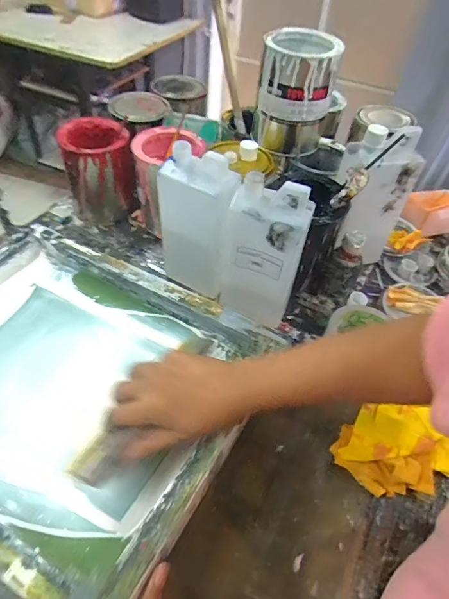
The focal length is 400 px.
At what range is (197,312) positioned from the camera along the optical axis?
536mm

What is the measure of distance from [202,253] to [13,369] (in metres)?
0.29

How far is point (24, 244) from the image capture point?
2.013 ft

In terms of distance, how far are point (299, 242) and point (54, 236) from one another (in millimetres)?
386

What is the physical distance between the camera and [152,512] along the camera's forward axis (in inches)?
14.44

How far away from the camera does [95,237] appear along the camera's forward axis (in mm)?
696

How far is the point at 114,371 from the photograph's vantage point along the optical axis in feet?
1.71

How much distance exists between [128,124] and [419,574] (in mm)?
717

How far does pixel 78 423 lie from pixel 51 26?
1.78 m

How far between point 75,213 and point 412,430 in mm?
634

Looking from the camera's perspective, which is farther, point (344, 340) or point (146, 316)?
point (146, 316)

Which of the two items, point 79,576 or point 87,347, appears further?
point 87,347

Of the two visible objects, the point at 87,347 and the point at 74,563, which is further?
the point at 87,347

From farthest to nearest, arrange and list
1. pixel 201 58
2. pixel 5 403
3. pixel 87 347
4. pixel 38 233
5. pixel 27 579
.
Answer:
pixel 201 58 > pixel 38 233 > pixel 87 347 > pixel 5 403 > pixel 27 579

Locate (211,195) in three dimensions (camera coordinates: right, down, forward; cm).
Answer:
(-1.5, -12.4, 47.7)

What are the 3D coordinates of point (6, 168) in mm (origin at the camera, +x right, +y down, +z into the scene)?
(-1195, -716, 2203)

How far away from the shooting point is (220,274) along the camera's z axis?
551 mm

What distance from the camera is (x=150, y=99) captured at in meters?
0.72

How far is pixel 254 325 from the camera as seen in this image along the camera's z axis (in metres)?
0.52

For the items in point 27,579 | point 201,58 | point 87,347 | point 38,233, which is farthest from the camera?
point 201,58

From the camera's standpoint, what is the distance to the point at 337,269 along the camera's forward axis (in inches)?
22.98

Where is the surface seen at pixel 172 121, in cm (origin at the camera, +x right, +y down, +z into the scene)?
(-8.7, -30.0, 67.7)

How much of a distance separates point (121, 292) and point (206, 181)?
209 millimetres
